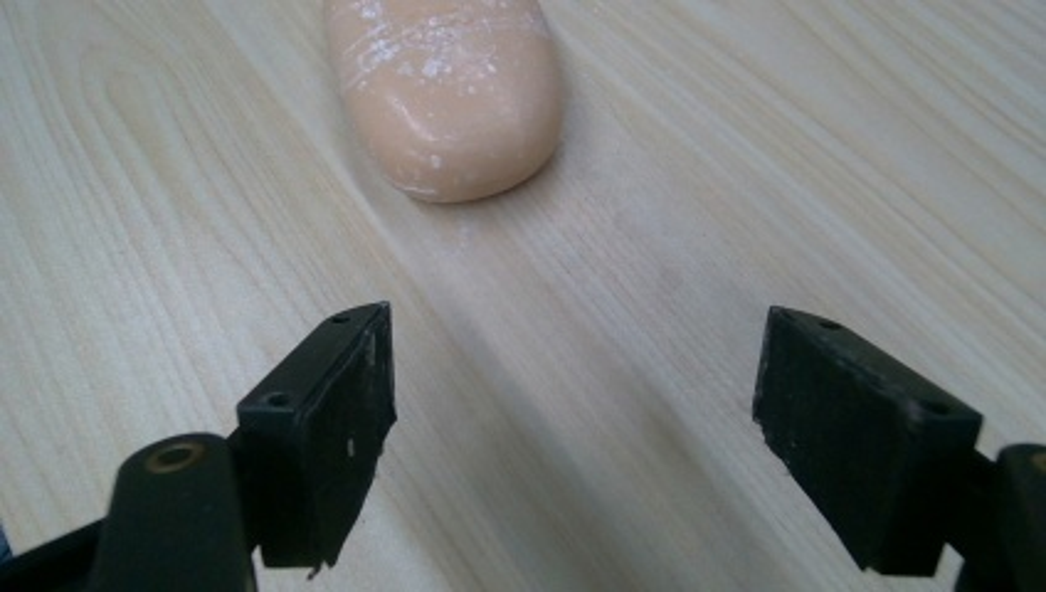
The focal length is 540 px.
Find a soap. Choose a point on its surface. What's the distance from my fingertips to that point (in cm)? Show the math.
Where the fingertips would meet: at (564, 326), depth: about 11.2 cm
Soap: at (445, 62), depth: about 13.0 cm
Ahead = object depth - fingertip depth = 13.0 - 11.2 = 1.8 cm
Right of the fingertips: about -2.7 cm
Down from the fingertips: about -6.3 cm
Distance = sqrt(ahead^2 + right^2 + down^2) = sqrt(1.8^2 + (-2.7)^2 + (-6.3)^2) = 7.1 cm
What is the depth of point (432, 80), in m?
0.129
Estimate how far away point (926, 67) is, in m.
0.160
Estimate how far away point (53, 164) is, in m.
0.154
